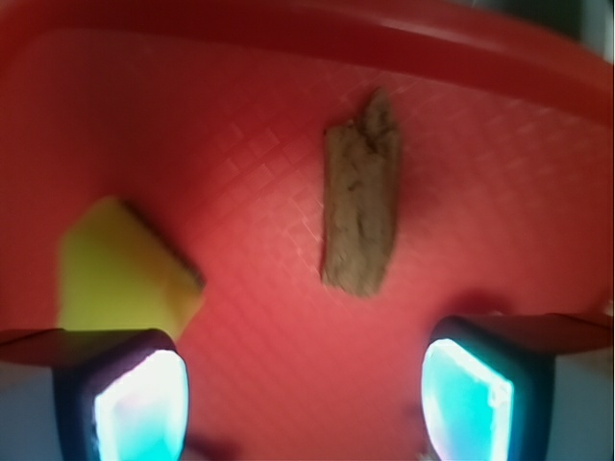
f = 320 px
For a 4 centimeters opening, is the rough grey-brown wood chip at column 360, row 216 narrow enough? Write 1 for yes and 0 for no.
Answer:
1
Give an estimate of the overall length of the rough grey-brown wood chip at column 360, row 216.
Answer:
6.0 centimeters
